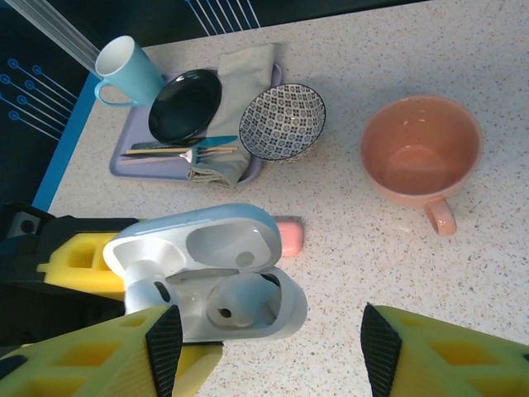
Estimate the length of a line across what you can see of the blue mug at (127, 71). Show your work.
True size ≈ 10.5 cm
Endpoints: (95, 71), (159, 71)
Apparent size = 159 − 95 = 64 px
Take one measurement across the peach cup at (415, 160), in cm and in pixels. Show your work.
True size ≈ 12.1 cm
Endpoints: (401, 205), (437, 97)
Apparent size = √((437 − 401)² + (205 − 97)²) = 114 px
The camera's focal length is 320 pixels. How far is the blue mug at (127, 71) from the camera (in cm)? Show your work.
Distance = focal length × true size ÷ apparent size = 320 × 10.5 ÷ 64 = 52.5 cm
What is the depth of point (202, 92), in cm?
55.5
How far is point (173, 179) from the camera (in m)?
0.528
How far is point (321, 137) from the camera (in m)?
0.460
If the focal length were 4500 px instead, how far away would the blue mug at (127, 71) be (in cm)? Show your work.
Distance = focal length × true size ÷ apparent size = 4500 × 10.5 ÷ 64 = 738.3 cm
